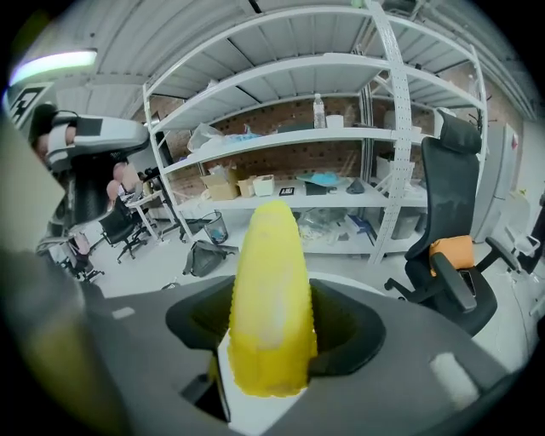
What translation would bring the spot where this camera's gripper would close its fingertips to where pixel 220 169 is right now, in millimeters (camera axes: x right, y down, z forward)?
(-377, -392, 756)

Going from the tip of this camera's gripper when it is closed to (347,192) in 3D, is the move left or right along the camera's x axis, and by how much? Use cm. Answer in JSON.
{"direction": "right", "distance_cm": 51.3}

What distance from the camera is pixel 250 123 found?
117.9cm

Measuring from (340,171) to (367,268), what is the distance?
0.942 m

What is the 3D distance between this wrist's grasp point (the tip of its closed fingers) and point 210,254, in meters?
1.265

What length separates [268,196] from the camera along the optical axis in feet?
3.123

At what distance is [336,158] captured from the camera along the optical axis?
113.4 centimetres

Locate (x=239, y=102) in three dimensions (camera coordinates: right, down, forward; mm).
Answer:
(-298, -986, 883)

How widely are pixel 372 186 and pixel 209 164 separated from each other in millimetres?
1901

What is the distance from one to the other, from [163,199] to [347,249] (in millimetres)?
2874

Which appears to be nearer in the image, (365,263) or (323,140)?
(365,263)

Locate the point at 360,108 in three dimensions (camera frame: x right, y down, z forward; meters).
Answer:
(0.755, -0.934, 0.790)

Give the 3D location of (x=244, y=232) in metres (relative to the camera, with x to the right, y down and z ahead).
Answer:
(-0.301, 0.179, 1.298)

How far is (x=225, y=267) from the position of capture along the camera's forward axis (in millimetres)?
1147

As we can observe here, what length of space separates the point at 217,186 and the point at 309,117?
3.451 ft

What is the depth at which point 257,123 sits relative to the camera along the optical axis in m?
1.162

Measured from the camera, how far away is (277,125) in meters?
1.134

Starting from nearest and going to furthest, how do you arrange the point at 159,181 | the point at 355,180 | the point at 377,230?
the point at 355,180, the point at 377,230, the point at 159,181

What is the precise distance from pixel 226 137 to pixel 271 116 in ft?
2.228

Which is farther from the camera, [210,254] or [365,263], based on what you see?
[210,254]

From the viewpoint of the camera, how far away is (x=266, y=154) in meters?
1.304

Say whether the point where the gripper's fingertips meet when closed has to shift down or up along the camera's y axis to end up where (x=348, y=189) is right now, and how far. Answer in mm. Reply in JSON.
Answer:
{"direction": "up", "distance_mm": 235}

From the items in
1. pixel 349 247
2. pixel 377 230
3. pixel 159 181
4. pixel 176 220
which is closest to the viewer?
pixel 349 247

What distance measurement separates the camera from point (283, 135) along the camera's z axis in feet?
2.105

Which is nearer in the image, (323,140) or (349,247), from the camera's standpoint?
(349,247)

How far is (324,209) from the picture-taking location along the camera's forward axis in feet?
3.856

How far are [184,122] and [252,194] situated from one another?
39.73 inches
